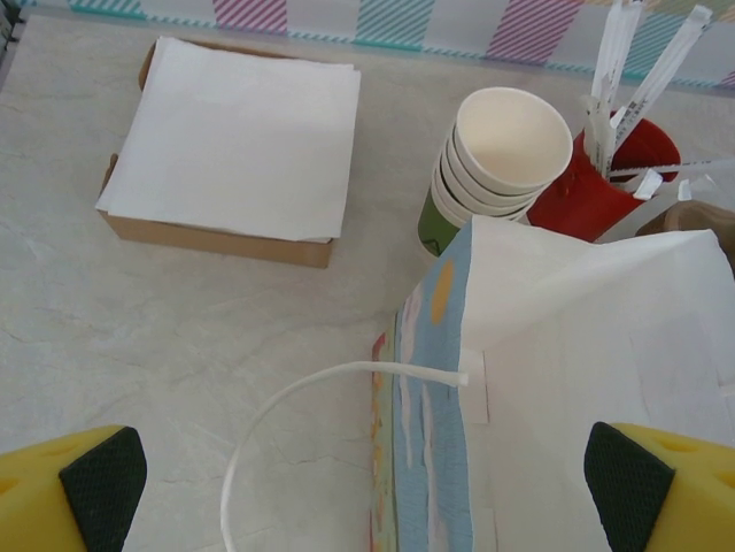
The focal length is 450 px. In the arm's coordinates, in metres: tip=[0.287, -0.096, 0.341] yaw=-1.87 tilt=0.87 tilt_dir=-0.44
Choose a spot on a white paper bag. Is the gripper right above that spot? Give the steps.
White paper bag: at (598, 345)
Spot straight below the gripper: (304, 464)
Offset right in the image ~ 0.159 m
Offset up in the image ~ 0.061 m
Image right, in the arm's axes = (cos(yaw), sin(yaw)) = (cos(-1.87), sin(-1.87)) = (-0.295, -0.956)
Image up, in the arm's axes = (-sin(yaw), cos(yaw)) = (0.956, -0.295)
Move = offset right * image right + offset up * image up = 0.159 * (-0.295, -0.956) + 0.061 * (0.956, -0.295) = (0.011, -0.170) m
Target = tip + move = (0.287, -0.096) + (0.011, -0.170) = (0.298, -0.266) m
Distance to move = sqrt(0.011**2 + (-0.170)**2) = 0.170 m
Lined up (within 0.02 m)? 0.170 >= 0.02, so no
